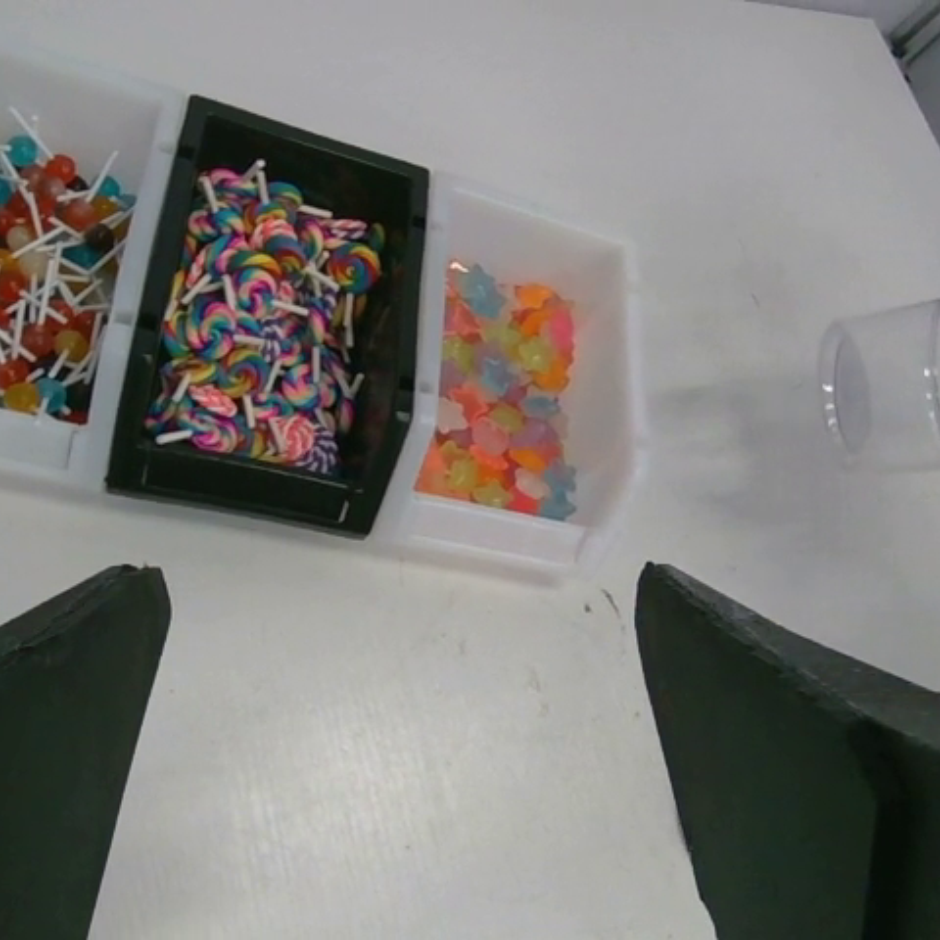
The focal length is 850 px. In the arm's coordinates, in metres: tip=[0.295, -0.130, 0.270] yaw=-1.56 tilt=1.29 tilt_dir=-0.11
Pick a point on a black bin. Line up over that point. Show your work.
Black bin: at (359, 185)
Where the gripper would land: (179, 729)
Gap right in the picture ≈ 0.053 m
Gap up in the picture ≈ 0.257 m
Picture right, in the arm's axes = (cos(yaw), sin(yaw)) = (cos(-1.56), sin(-1.56)) = (0.011, -1.000)
Picture up, in the arm's axes = (-sin(yaw), cos(yaw)) = (1.000, 0.011)
Move = gap right * picture right + gap up * picture up = 0.053 * (0.011, -1.000) + 0.257 * (1.000, 0.011) = (0.258, -0.050) m
Goal = tip + move = (0.295, -0.130) + (0.258, -0.050) = (0.553, -0.180) m
Distance to move = sqrt(0.258^2 + (-0.050)^2) = 0.263 m
Lined up before the move (within 0.02 m)? 0.263 >= 0.02, so no
